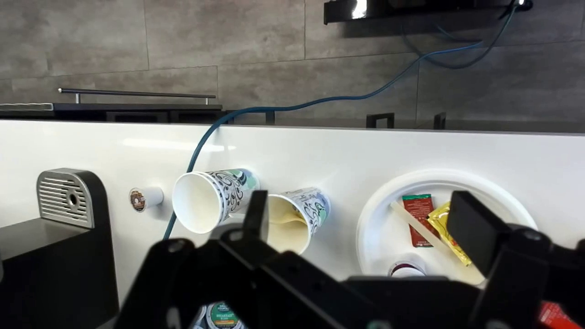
How much more distant than the pods at column 406, row 268 is the spot at pixel column 113, row 204, in centimetres?
Approximately 32.8 centimetres.

What distance separates the red packet at column 421, row 217 from the camera, in centimetres?
Depth: 45.1 centimetres.

What's the range from the camera to the spot at pixel column 39, row 217, in centimetres?
Looks like 84.8 centimetres.

